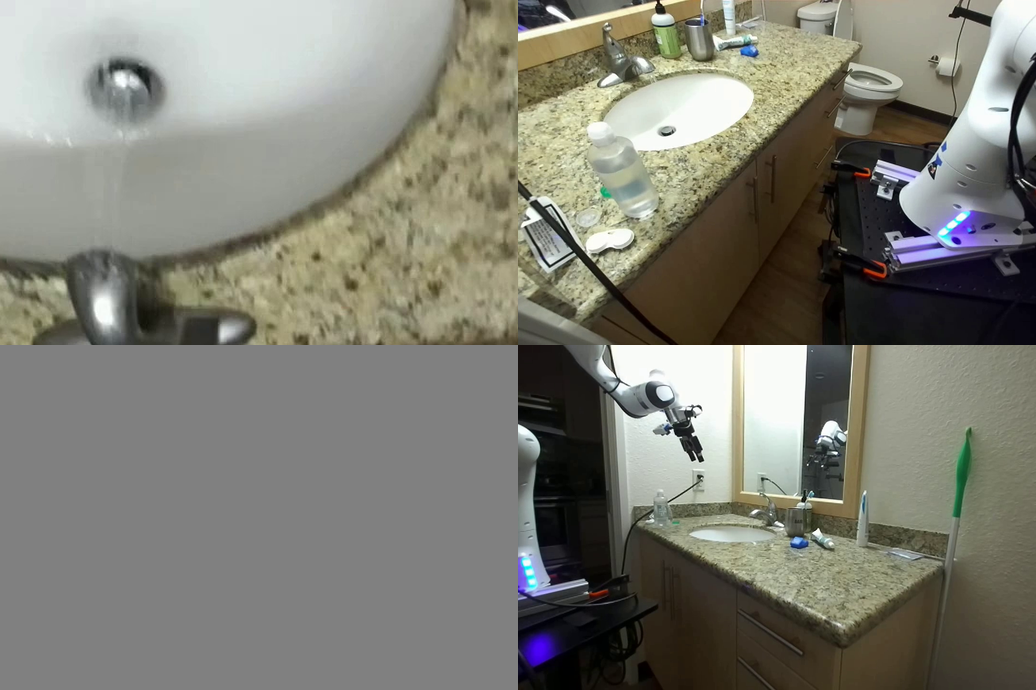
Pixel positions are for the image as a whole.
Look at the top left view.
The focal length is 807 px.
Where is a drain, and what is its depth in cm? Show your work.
Pixel: (125, 89)
Endpoints: (96, 68), (155, 111)
Apparent size = √((155 − 96)² + (111 − 68)²) = 73 px
True size ≈ 3.8 cm
Distance from the camera = focal length × true size ÷ apparent size = 807 × 3.8 ÷ 73 = 42.0 cm
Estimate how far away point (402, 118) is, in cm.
46.5
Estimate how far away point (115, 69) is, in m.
0.43
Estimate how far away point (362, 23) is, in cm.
42.1
